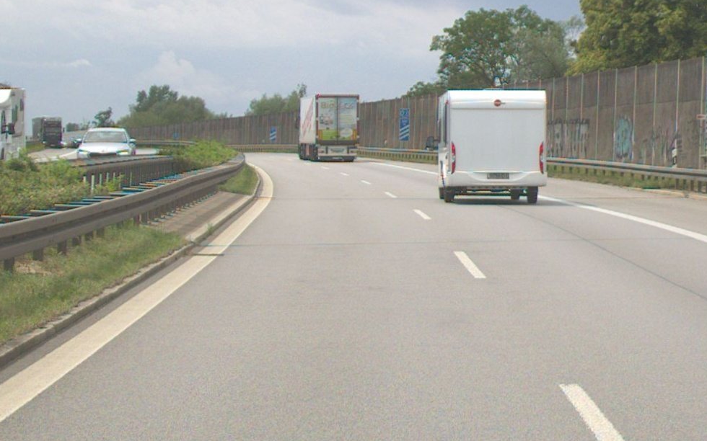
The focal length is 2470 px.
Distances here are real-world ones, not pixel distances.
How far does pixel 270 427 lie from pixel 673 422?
229cm

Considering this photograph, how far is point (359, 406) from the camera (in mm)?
14352

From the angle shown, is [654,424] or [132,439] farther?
[654,424]

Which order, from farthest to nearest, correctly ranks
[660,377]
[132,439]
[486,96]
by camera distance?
[486,96] → [660,377] → [132,439]

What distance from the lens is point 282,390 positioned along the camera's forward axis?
1524 cm

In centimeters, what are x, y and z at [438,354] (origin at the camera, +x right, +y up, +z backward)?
(62, -97, -1799)

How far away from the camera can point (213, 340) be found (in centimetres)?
1872

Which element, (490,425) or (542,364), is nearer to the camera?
(490,425)

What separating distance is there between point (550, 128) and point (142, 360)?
129ft

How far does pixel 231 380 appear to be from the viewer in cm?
1580

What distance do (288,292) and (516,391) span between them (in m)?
9.69

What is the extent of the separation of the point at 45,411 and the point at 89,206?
1330cm

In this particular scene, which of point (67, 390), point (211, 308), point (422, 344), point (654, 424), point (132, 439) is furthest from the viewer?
point (211, 308)

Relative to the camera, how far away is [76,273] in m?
23.4

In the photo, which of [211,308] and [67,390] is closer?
[67,390]

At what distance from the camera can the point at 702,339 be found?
1927 centimetres

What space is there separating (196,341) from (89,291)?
3.44 meters

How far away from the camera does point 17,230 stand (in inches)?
828

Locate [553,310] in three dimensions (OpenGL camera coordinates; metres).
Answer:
(1.82, -0.82, -22.46)

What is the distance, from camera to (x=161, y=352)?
17.8m

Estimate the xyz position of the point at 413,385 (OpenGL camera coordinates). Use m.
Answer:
(0.38, -1.03, -15.51)

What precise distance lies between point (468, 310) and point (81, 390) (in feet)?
26.0

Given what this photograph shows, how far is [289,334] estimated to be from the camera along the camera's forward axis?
19.5 m
